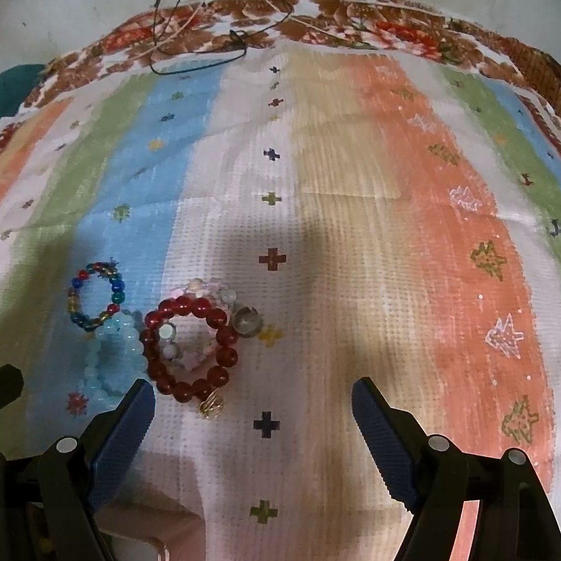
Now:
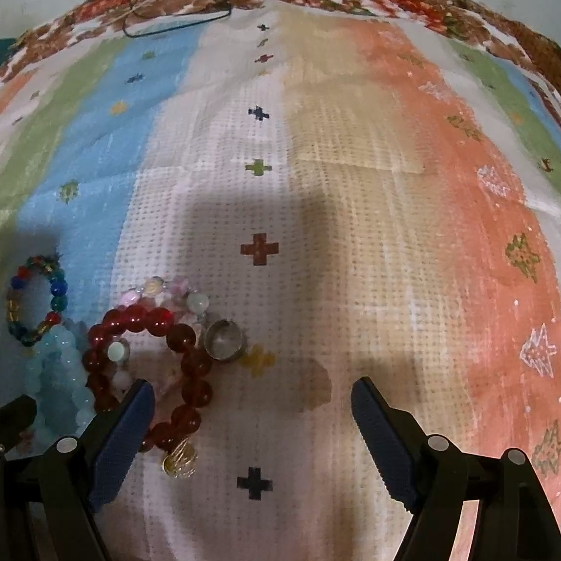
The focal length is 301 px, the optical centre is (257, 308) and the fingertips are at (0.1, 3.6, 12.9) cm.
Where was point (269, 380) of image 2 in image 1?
[278, 348]
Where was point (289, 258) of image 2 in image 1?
[293, 265]
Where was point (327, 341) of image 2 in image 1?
[319, 321]
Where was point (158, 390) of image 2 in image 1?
[196, 358]
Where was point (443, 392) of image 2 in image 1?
[411, 362]
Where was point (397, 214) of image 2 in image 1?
[376, 231]
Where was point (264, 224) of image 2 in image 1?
[276, 241]
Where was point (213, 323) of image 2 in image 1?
[239, 310]
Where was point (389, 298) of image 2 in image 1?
[366, 292]
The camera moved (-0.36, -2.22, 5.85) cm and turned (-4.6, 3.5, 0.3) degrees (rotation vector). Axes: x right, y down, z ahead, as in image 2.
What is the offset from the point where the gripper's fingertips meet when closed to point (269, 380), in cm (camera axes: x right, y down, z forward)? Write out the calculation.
Same point in image 1: (278, 348)
Lens distortion: small
Corrected for the turn = (278, 348) rotated by (4.6, -3.5, -0.3) degrees = (260, 323)
Shift in y = 323 - 380 = -57 px
Pixels from centre = 323 - 308 = 15 px
Depth = (focal length * move down - pixels from centre * move ahead) / shift = (301 * (-2.22) - 15 * 5.85) / (-57) = (-668.22 - 87.75) / (-57) = -755.97 / (-57) = 13.3 cm
Right of the camera = (x - centre x) * depth / focal length = (269 - 257) * 13.3 / 301 = 0.5 cm
Down from the camera = (y - centre y) * depth / focal length = (380 - 308) * 13.3 / 301 = 3.2 cm
Offset = (right, down, depth) - fingertips = (0.5, 3.2, 13.3) - (0.1, 3.6, 12.9) = (0.4, -0.4, 0.4) cm
Between the fingers? yes
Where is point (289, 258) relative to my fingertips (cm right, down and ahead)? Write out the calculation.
Same point in image 1: (293, 265)
Lens distortion: small
Corrected for the turn = (293, 265) rotated by (4.6, -3.5, -0.3) degrees = (275, 240)
Shift in y = 240 - 258 = -18 px
Pixels from centre = 240 - 308 = -68 px
Depth = (focal length * move down - pixels from centre * move ahead) / shift = (301 * (-2.22) - (-68) * 5.85) / (-18) = (-668.22 - (-397.8)) / (-18) = -270.42 / (-18) = 15.0 cm
Right of the camera = (x - centre x) * depth / focal length = (289 - 257) * 15.0 / 301 = 1.6 cm
Down from the camera = (y - centre y) * depth / focal length = (258 - 308) * 15.0 / 301 = -2.5 cm
Offset = (right, down, depth) - fingertips = (1.6, -2.5, 15.0) - (0.1, 3.6, 12.9) = (1.5, -6.1, 2.1) cm
Between the fingers? no
